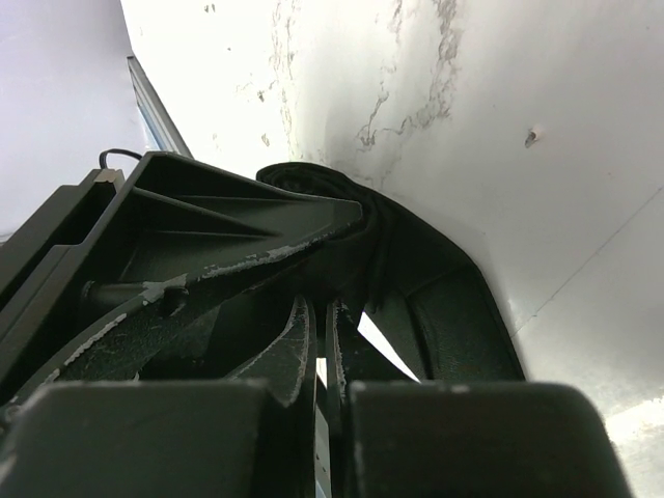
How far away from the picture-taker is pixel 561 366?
10.7 centimetres

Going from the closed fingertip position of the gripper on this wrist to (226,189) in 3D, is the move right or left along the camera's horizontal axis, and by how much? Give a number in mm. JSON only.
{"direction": "left", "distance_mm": 36}

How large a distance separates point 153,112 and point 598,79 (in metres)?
0.580

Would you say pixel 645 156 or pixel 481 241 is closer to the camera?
pixel 645 156

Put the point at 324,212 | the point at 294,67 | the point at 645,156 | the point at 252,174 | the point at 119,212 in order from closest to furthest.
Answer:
the point at 645,156 < the point at 119,212 < the point at 324,212 < the point at 294,67 < the point at 252,174

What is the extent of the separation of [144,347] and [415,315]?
8.5cm

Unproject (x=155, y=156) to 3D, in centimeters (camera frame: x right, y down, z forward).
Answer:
(-6.1, -3.3, 14.2)

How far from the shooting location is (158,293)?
10.0 cm

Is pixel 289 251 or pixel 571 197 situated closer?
pixel 571 197

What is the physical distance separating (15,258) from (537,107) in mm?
135

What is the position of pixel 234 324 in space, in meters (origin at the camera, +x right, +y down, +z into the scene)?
(-0.037, 0.029, 0.157)

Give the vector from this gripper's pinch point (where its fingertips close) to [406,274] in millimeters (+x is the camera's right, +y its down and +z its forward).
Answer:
(29, -12, -6)

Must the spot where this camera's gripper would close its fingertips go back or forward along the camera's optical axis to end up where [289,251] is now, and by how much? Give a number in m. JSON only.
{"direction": "back", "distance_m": 0.019}

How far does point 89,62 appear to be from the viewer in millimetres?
578

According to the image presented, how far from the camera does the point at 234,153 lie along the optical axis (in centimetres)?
29.8

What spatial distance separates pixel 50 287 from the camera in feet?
0.311

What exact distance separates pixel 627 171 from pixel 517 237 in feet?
0.103

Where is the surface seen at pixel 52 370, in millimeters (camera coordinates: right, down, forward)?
(-55, 24, 79)

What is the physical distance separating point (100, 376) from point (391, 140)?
109 millimetres

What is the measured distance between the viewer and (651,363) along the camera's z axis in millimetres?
87

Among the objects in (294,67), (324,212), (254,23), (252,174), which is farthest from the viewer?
(252,174)

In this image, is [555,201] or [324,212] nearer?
[555,201]

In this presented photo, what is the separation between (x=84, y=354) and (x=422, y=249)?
100mm

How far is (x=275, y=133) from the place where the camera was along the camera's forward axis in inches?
8.69

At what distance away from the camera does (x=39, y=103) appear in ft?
1.910

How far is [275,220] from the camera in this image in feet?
0.471

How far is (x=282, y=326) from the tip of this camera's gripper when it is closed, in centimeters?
2.0
